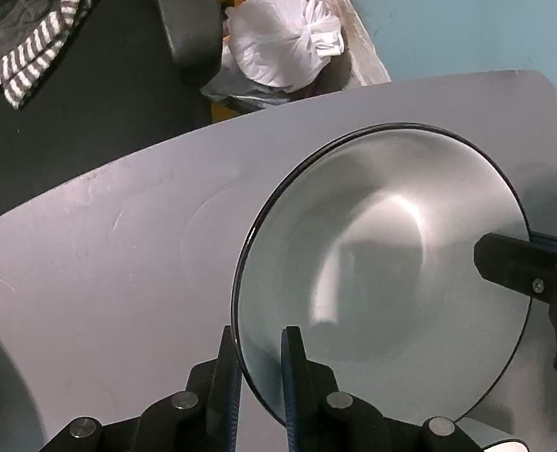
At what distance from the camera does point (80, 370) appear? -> 159mm
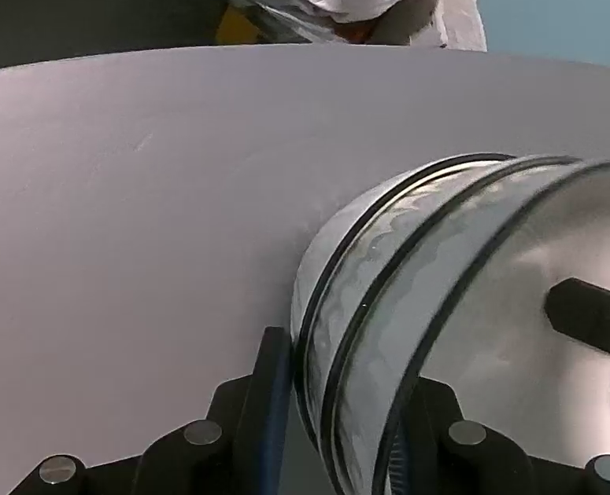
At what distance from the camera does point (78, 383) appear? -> 163mm
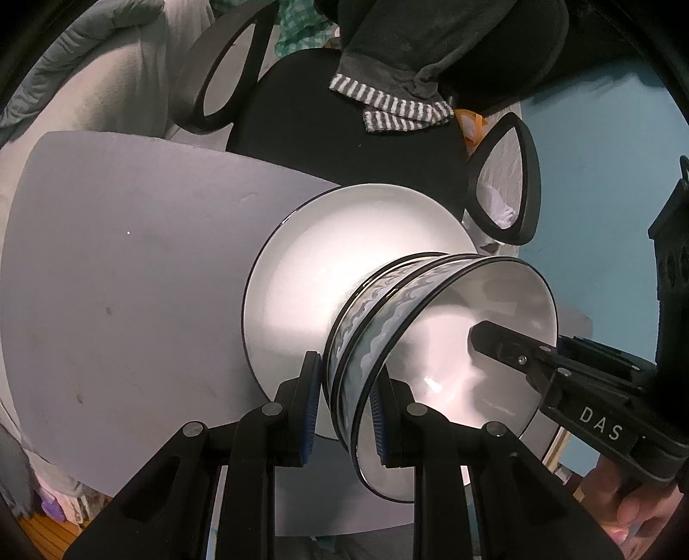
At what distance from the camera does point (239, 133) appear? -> 360mm
